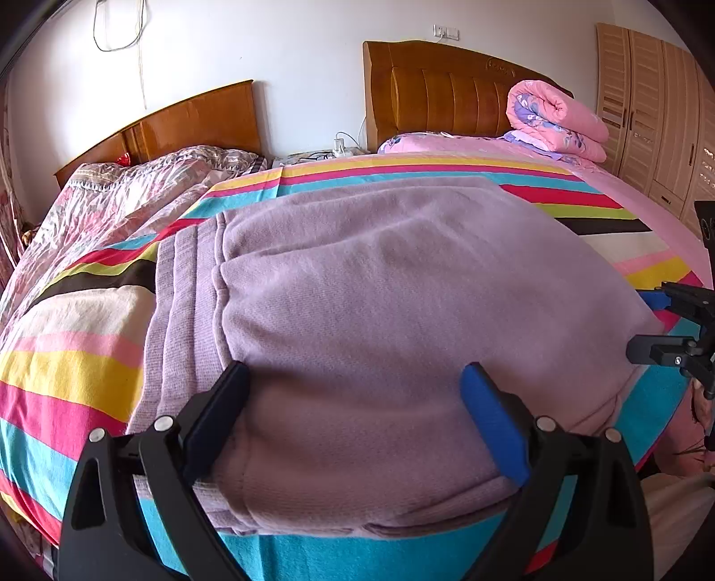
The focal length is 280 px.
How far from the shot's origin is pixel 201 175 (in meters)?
0.988

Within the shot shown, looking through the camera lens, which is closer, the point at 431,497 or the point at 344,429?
the point at 431,497

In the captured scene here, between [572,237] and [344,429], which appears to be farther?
[572,237]

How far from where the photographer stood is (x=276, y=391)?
9.7 centimetres

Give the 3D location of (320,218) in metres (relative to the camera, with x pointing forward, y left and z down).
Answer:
(0.167, 0.022, -0.047)

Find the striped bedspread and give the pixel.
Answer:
[67, 357]

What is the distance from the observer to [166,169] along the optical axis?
95.1cm

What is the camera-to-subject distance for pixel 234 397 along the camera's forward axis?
8.7cm

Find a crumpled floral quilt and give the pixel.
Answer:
[111,201]

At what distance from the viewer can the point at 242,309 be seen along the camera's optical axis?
0.383ft

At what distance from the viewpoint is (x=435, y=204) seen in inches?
7.35

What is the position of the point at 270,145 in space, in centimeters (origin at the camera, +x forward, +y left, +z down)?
(135.3, 48.8, -84.3)

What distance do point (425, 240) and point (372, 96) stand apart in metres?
1.460

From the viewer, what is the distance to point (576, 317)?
4.52 inches

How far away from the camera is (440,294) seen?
127 mm

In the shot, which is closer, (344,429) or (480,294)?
(344,429)

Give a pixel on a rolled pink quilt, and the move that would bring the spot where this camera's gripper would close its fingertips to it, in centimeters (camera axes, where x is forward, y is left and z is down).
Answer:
(554, 120), offset (82.1, -104.6, -94.8)

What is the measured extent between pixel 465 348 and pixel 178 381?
125 mm

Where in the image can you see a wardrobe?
(657,111)

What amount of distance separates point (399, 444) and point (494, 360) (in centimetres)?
5.6

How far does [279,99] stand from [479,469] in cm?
164.5
